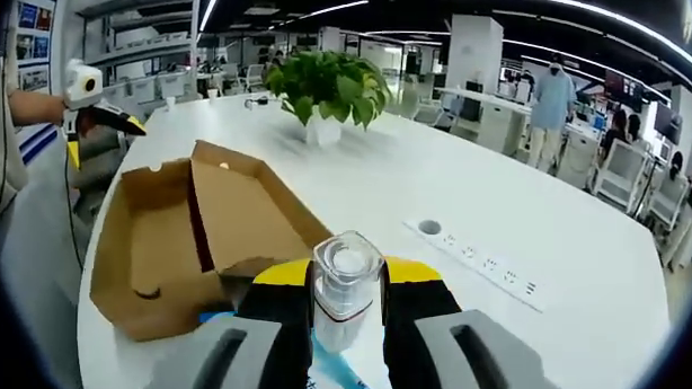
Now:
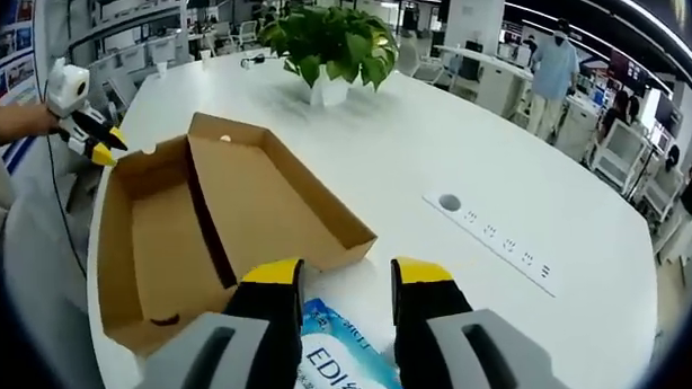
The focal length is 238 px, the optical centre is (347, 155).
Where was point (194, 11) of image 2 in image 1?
[204, 51]
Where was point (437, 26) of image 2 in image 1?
[439, 69]
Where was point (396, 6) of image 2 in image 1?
[399, 50]
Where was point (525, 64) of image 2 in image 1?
[525, 100]
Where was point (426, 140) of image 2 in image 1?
[413, 173]
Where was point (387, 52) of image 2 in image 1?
[377, 93]
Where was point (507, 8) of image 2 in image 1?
[506, 45]
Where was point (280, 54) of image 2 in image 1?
[279, 96]
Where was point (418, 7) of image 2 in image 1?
[420, 51]
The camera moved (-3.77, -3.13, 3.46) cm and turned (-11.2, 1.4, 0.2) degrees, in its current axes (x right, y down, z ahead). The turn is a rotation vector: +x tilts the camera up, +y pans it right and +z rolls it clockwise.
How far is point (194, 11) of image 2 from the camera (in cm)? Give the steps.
In image 1: (204, 51)
Lens distortion: too large to triangulate
Estimated depth: about 454.6 cm
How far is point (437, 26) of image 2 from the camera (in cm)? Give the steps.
In image 1: (439, 69)
Lens distortion: too large to triangulate
Estimated depth: about 500.8 cm
